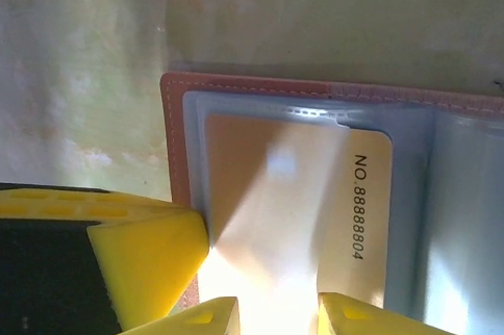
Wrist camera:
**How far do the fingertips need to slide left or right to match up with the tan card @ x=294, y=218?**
right 0.5cm

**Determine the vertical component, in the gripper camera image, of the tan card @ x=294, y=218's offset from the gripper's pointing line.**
up 1.1cm

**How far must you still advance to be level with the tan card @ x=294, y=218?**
approx. 2.3cm

